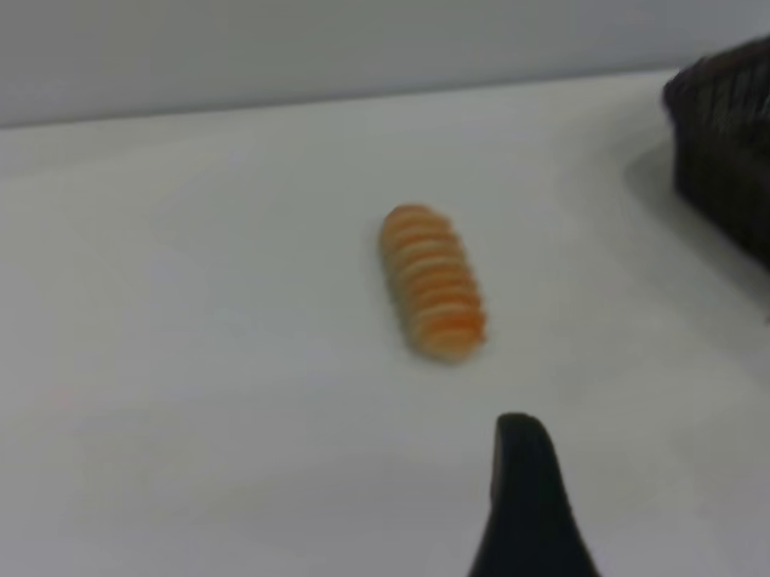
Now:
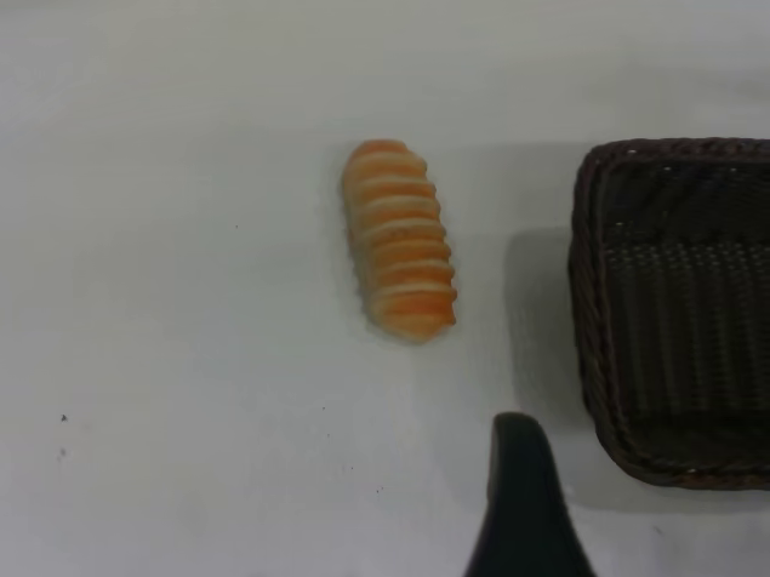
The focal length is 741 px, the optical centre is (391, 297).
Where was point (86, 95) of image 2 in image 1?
[169, 201]
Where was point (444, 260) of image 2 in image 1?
[470, 288]
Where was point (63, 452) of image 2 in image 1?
[153, 468]
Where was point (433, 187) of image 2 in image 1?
[456, 236]
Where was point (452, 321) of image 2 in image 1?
[485, 340]
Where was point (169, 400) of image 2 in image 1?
[241, 422]
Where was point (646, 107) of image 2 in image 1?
[640, 168]
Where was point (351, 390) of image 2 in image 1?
[399, 405]
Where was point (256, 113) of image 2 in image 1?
[305, 201]
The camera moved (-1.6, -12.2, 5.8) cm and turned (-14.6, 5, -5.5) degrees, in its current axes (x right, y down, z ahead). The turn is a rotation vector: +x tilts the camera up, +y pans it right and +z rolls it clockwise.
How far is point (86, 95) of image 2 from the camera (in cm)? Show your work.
In image 1: (169, 201)
Lens distortion: small
Without the rotation = (169, 201) rotated by (14.6, -5, 5.5) degrees = (98, -36)
Shift in y = -36 - 95 = -131 px
Pixels from centre = -36 - 297 = -333 px
Depth = (focal length * move down - pixels from centre * move ahead) / shift = (741 * (-12.2) - (-333) * 5.8) / (-131) = (-9040.2 - (-1931.4)) / (-131) = -7108.8 / (-131) = 54.3 cm
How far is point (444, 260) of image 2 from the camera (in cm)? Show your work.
In image 1: (470, 288)
Lens distortion: small
Without the rotation = (470, 288) rotated by (14.6, -5, 5.5) degrees = (416, 100)
Shift in y = 100 - 260 = -160 px
Pixels from centre = 100 - 297 = -197 px
Depth = (focal length * move down - pixels from centre * move ahead) / shift = (741 * (-12.2) - (-197) * 5.8) / (-160) = (-9040.2 - (-1142.6)) / (-160) = -7897.6 / (-160) = 49.4 cm
